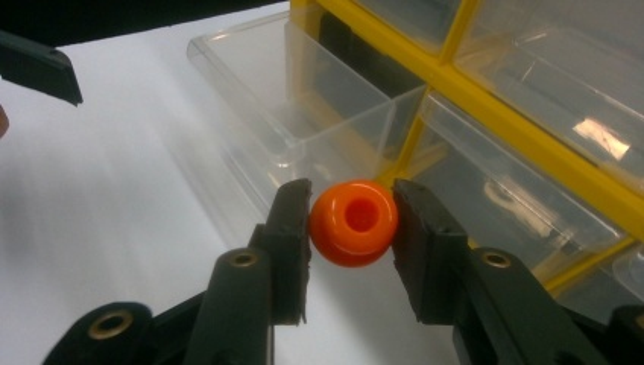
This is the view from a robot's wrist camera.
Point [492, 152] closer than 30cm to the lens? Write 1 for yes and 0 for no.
1

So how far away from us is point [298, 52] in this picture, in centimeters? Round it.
25cm

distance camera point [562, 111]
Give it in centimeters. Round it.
15cm

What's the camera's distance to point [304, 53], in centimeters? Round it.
24cm

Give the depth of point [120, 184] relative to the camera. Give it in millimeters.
260mm

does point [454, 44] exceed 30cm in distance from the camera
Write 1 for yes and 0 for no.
0

